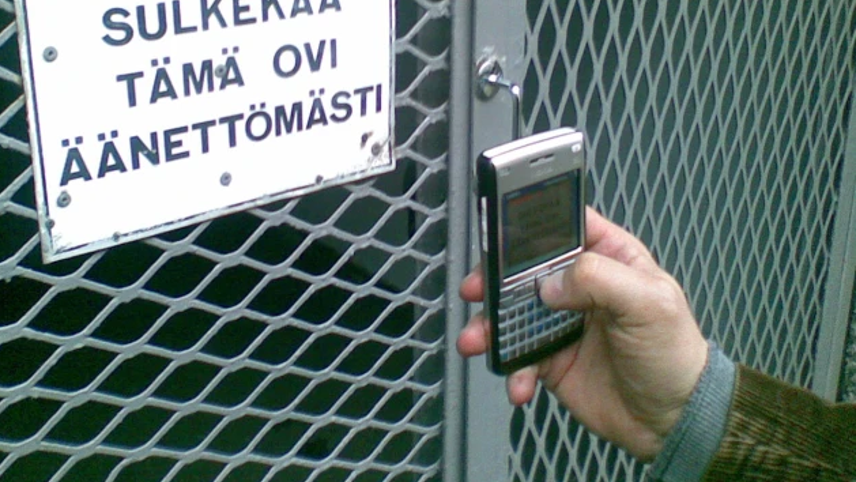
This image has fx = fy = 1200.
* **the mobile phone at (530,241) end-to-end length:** 4.5 inches
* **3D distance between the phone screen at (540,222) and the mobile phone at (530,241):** 0.4 inches
